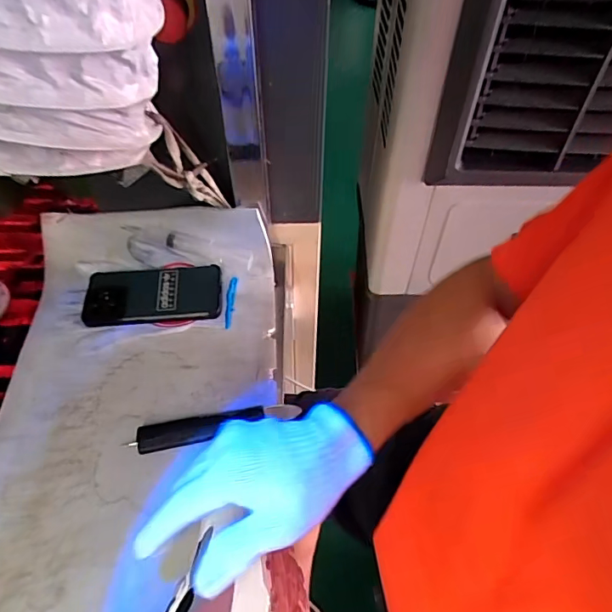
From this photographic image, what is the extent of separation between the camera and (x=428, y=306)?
45.4 centimetres

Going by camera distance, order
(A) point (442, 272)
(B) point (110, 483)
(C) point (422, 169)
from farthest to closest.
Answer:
(A) point (442, 272)
(C) point (422, 169)
(B) point (110, 483)

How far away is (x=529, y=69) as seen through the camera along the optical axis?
590 millimetres

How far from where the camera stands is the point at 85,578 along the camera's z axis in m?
0.427

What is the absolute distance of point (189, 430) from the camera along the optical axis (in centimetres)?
49.4

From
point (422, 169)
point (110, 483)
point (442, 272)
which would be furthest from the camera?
point (442, 272)

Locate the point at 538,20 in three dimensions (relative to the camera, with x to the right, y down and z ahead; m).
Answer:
(0.266, -0.326, 0.551)

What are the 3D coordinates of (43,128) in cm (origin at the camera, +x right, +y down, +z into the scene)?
(-18.3, -12.4, 33.7)

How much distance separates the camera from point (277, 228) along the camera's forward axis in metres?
0.671

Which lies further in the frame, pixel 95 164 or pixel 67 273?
pixel 67 273

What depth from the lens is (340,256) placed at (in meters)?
1.867

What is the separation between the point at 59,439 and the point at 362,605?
80.1cm

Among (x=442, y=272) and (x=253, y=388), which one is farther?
(x=442, y=272)

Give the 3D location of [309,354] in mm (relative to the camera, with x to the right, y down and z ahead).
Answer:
(7, 93, 915)

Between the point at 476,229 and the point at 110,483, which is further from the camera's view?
the point at 476,229

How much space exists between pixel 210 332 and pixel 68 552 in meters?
0.261

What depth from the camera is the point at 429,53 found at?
61.0 centimetres

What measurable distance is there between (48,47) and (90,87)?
0.044 meters

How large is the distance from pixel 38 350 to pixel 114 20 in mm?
393

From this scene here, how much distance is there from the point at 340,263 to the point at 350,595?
1.156m

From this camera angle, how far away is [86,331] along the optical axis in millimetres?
578

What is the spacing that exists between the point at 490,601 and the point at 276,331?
35.0 cm

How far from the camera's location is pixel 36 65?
306 mm
